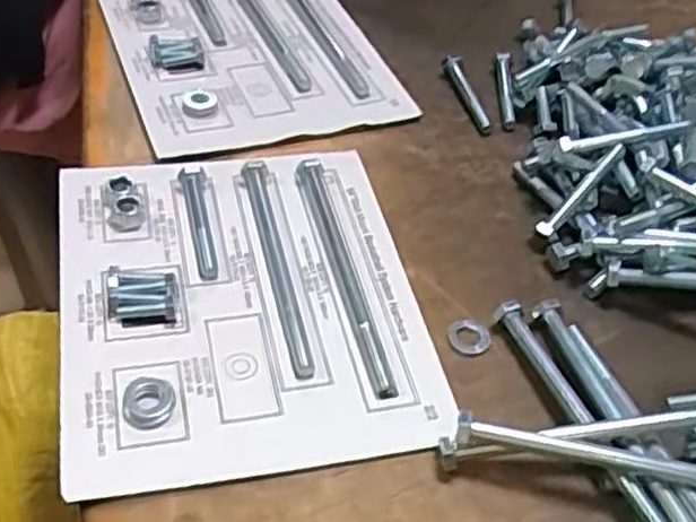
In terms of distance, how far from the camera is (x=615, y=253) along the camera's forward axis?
1.528 ft

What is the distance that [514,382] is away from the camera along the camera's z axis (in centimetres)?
42.0

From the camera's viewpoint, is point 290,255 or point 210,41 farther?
point 210,41

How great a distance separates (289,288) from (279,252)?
30 mm

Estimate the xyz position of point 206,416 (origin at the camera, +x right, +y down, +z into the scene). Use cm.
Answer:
(-6.9, 7.6, 38.8)

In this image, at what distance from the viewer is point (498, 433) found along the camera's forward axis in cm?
36.9

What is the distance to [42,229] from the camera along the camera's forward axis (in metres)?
0.995

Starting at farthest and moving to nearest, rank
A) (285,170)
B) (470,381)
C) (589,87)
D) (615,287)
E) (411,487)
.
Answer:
(589,87), (285,170), (615,287), (470,381), (411,487)

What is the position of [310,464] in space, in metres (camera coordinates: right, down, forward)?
(-0.018, 0.096, 0.376)

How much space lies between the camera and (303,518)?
360 mm

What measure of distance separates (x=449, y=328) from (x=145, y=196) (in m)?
0.199

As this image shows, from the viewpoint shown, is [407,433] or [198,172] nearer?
[407,433]

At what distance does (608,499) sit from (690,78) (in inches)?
12.36

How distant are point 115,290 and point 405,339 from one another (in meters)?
0.159

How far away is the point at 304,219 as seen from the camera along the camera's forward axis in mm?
492

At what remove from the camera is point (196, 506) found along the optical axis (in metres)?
0.357

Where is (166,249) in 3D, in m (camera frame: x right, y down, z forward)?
(-0.105, -0.007, 0.462)

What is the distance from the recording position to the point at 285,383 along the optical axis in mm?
404

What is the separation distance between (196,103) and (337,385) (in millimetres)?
254

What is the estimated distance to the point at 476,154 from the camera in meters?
0.565

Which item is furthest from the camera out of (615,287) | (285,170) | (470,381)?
(285,170)

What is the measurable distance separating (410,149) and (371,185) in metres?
0.055

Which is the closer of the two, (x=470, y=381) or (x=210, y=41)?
(x=470, y=381)
